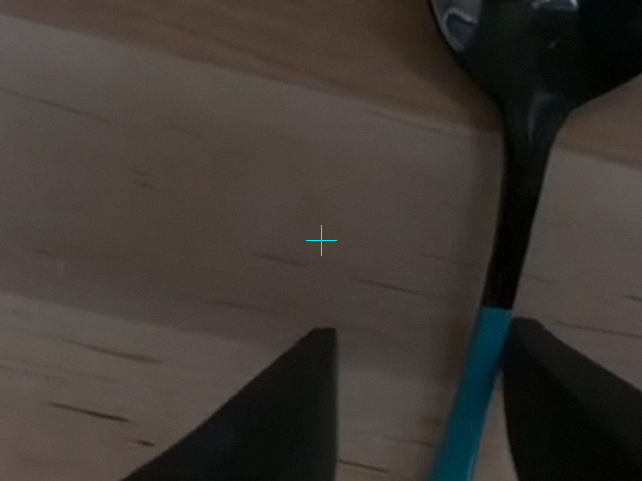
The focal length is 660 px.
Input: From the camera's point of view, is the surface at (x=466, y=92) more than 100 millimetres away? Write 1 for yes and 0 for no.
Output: 0
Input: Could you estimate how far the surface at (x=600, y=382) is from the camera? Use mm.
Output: 80 millimetres.
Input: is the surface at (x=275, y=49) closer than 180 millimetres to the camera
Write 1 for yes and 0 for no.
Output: 1
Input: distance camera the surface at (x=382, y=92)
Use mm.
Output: 84 millimetres.
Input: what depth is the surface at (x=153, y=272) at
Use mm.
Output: 96 millimetres.
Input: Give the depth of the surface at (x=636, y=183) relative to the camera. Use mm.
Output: 84 millimetres.
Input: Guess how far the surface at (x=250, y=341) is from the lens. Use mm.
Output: 100 millimetres.
